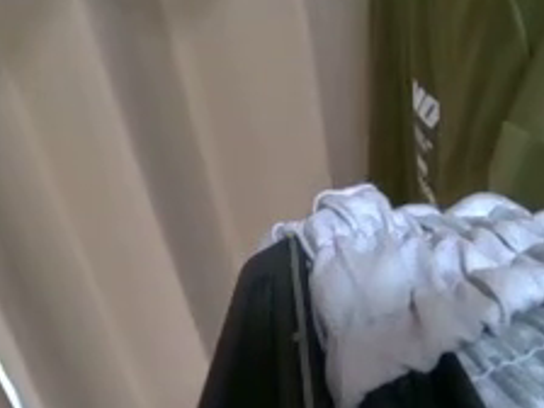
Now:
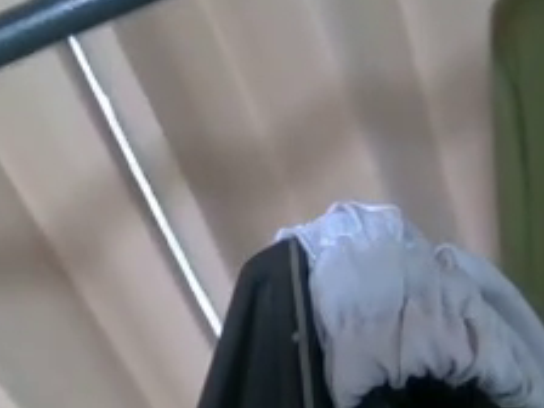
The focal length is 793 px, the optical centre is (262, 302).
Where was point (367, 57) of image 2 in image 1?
out of view
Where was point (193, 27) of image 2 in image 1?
out of view
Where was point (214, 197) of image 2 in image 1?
out of view
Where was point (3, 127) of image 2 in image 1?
out of view
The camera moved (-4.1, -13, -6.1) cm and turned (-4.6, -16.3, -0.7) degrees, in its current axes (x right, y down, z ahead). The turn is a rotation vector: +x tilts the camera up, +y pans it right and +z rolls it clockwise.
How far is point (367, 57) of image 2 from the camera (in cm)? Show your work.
Same point in image 1: out of view, so can't triangulate
Depth by eye ≈ 55.5 cm
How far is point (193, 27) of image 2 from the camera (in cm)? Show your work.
Same point in image 1: out of view, so can't triangulate
Depth by eye ≈ 52.3 cm
